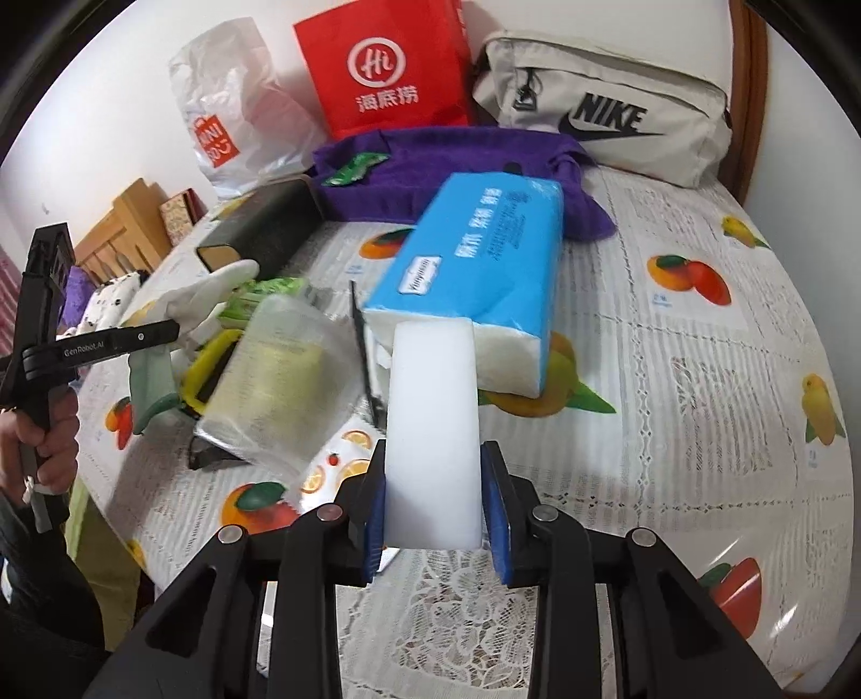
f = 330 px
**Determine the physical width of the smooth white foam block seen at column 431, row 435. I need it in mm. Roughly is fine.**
Looks like 30 mm.

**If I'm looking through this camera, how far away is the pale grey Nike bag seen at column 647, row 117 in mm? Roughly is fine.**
Around 256 mm.

